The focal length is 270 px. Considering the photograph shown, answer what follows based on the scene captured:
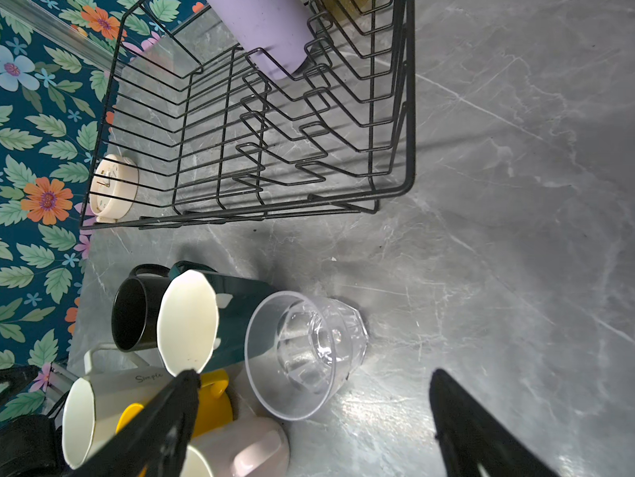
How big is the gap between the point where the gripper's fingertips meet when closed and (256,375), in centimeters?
14.3

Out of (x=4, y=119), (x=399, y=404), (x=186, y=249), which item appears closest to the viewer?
(x=399, y=404)

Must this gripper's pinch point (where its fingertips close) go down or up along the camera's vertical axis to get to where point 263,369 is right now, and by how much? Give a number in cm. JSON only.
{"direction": "down", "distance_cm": 5.6}

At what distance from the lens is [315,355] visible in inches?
10.99

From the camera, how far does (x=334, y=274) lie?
28.8cm

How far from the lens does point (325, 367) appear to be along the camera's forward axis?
0.893ft

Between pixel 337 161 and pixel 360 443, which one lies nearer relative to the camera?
pixel 360 443

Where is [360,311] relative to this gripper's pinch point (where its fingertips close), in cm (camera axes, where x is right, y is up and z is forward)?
(4.6, -2.0, 17.3)

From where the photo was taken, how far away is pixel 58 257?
0.63 metres

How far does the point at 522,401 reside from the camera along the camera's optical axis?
200 millimetres

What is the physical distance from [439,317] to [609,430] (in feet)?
0.36

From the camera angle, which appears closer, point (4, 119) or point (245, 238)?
point (245, 238)

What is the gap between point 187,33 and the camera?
1.770ft

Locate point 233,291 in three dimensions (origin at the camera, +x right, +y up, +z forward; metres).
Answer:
(-0.073, -0.043, 0.232)

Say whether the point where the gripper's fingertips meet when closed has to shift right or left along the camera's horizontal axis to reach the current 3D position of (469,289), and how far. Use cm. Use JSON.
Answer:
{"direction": "right", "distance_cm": 12.8}

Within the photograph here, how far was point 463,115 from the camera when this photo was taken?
0.808 ft

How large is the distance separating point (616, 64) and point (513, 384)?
0.23 meters

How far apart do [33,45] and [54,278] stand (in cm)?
51.4

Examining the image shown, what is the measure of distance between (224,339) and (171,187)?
1.199 ft

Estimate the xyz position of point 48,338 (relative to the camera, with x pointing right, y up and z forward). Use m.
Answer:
(-0.633, -0.220, 0.617)

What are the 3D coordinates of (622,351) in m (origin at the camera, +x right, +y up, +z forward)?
(0.195, -0.068, 0.178)

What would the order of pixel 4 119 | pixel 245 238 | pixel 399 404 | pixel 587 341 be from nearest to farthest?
1. pixel 587 341
2. pixel 399 404
3. pixel 245 238
4. pixel 4 119

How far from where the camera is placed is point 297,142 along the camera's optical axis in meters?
0.34

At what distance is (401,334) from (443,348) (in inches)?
1.37

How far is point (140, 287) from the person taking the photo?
33.4 centimetres

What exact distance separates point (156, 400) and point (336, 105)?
31.2 centimetres
